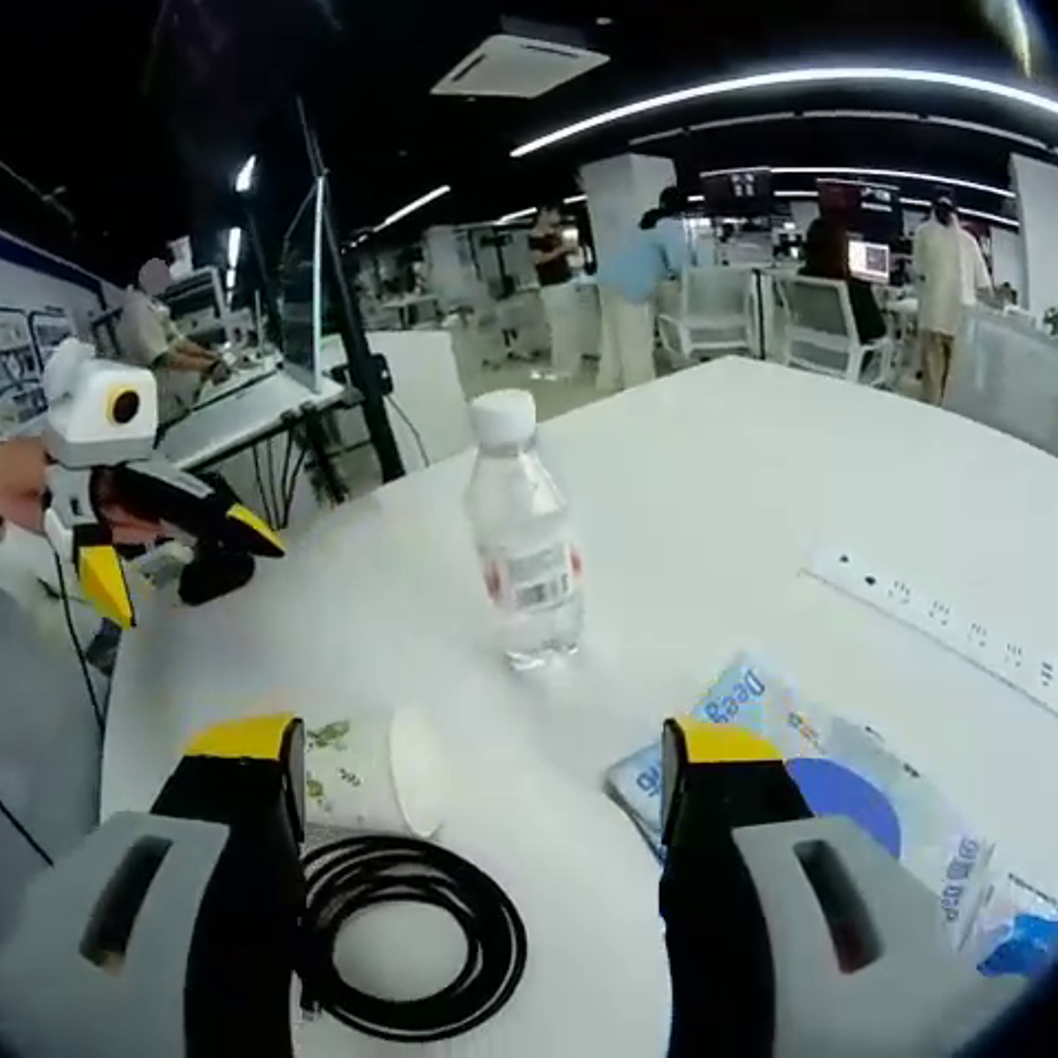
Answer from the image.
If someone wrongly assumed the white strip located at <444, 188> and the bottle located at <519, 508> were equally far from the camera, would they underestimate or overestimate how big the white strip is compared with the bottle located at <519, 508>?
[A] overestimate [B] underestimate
B
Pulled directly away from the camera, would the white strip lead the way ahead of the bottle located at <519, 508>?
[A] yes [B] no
A
